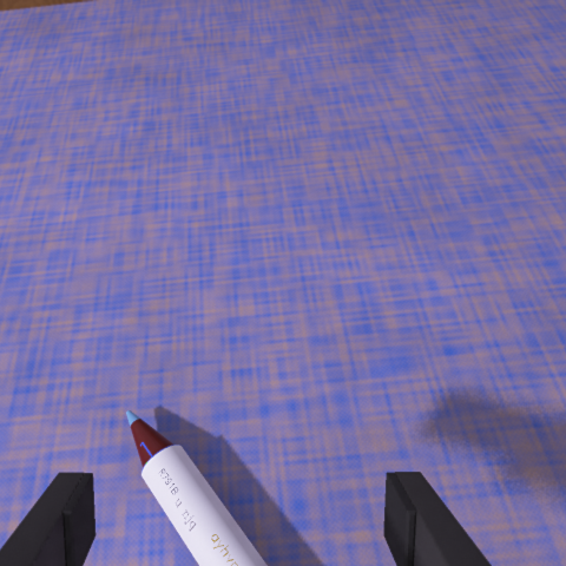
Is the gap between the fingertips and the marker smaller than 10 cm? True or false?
True.
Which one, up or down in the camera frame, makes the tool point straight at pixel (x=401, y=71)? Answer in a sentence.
Nudge it up.
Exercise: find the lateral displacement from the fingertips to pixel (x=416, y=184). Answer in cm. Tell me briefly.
Roughly 9.8 cm right.
